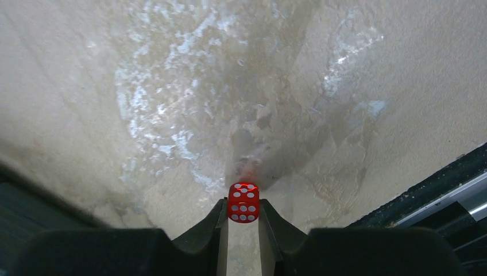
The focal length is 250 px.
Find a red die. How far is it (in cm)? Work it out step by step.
Pixel: (242, 211)
Opposite edges: (242, 222), (244, 182)
Span in the image = √((244 − 242)² + (222 − 182)²) = 40 px
Physical span ≈ 2.3 cm
Depth = focal length × physical span / span in the image = 250 × 2.3 / 40 = 14.4 cm
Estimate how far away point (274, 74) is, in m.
0.127
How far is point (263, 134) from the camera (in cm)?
14.3
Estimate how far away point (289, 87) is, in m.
0.130
